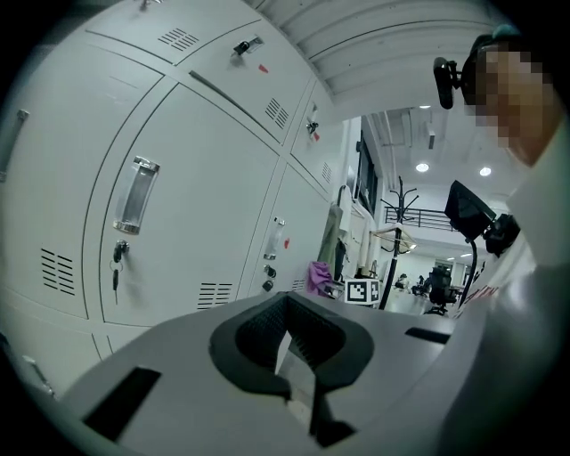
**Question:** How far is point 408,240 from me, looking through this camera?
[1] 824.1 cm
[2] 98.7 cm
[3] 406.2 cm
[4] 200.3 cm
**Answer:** [2]

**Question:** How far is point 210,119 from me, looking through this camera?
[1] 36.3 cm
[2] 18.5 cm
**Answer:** [2]

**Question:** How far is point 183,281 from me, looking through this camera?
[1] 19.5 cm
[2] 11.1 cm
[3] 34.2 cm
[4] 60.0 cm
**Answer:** [1]

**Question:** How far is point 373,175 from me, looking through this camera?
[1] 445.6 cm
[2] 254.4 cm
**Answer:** [1]

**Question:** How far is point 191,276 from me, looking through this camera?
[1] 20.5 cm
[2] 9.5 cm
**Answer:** [1]

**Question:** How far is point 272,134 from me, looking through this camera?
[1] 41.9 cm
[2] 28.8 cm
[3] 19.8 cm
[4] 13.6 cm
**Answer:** [2]

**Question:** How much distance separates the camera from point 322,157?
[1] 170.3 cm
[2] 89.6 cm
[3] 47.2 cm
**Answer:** [3]

